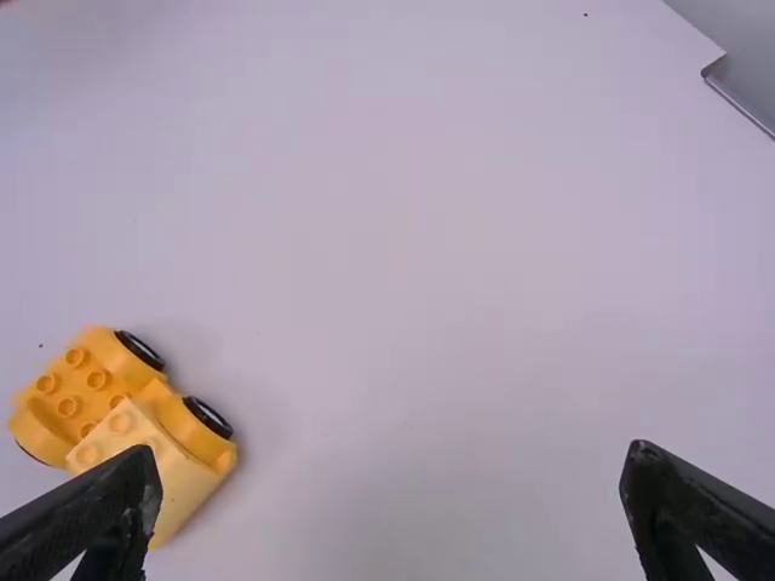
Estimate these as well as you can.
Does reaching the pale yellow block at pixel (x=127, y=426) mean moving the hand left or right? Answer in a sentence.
Relative to my fingers, the pale yellow block at pixel (x=127, y=426) is on my left.
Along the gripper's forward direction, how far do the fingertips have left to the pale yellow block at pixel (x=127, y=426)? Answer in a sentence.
The forward distance from the fingertips along the tool axis to the pale yellow block at pixel (x=127, y=426) is 3.0 inches.
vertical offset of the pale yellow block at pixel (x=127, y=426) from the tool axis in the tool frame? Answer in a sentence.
The TCP, moving up or down in the gripper frame to center on the pale yellow block at pixel (x=127, y=426), needs to go 2.2 inches down.
